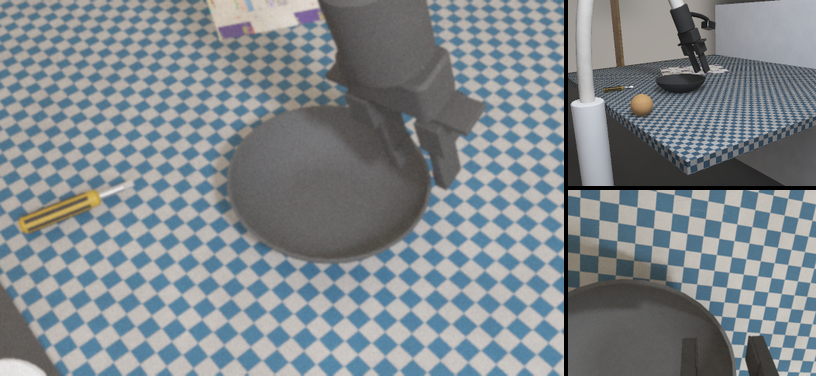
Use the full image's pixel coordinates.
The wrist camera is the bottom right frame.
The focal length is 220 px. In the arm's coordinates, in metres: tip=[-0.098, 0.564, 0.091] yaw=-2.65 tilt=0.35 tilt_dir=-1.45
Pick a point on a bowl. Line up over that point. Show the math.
Bowl: pixel (619, 356)
Where the gripper would land: (710, 329)
Gap right in the image ≈ -0.082 m
Gap up in the image ≈ -0.030 m
Image right, in the arm's axes = (cos(yaw), sin(yaw)) = (cos(-2.65), sin(-2.65)) = (-0.882, -0.472)
Image up, in the arm's axes = (-sin(yaw), cos(yaw)) = (0.472, -0.882)
Move = gap right × image right + gap up × image up = -0.082 × (-0.882, -0.472) + (-0.030) × (0.472, -0.882) = (0.058, 0.065) m
Goal = tip + move = (-0.098, 0.564) + (0.058, 0.065) = (-0.040, 0.629) m
Distance to move = √(0.058² + 0.065²) = 0.087 m
Already lined up (within 0.02 m)? 0.087 ≥ 0.02, so no
